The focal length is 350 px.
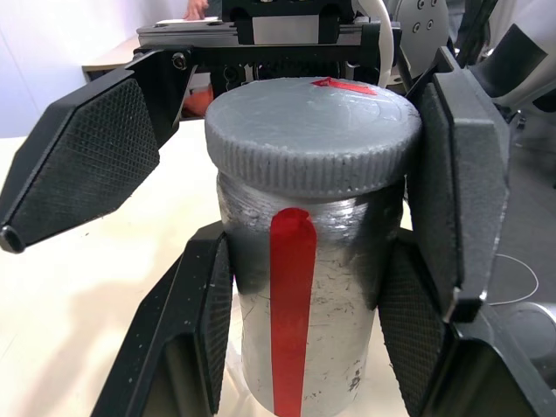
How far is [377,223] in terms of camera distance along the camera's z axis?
6.9cm

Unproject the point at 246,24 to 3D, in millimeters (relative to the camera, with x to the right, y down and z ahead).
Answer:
(-9, -52, 97)

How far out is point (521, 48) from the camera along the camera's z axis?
0.27m

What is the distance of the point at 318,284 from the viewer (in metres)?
0.07

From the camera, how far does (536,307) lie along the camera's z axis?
0.37 metres

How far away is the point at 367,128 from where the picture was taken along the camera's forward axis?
6.5cm

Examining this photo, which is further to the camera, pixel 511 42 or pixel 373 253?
pixel 511 42

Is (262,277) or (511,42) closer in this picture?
(262,277)

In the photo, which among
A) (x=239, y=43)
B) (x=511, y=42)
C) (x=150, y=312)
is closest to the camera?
(x=150, y=312)

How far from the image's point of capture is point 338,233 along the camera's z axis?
0.07 metres

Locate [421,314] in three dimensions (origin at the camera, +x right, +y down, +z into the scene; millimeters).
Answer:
(27, 20, 64)

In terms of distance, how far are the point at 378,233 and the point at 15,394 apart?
29.6cm

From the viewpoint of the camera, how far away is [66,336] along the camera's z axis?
10.92 inches

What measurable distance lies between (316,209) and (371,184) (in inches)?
0.43

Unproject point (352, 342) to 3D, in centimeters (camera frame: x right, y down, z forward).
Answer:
(1.9, 3.4, 8.7)

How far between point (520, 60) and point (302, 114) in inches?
11.33

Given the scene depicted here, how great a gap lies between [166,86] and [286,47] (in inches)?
1.43

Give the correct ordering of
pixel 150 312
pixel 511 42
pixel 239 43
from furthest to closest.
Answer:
pixel 511 42 → pixel 239 43 → pixel 150 312

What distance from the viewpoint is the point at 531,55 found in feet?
0.86

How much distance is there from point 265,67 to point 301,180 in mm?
61

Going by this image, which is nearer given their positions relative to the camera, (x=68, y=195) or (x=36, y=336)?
(x=68, y=195)

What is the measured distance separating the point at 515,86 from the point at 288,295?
0.30 m

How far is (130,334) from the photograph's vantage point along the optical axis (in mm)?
60
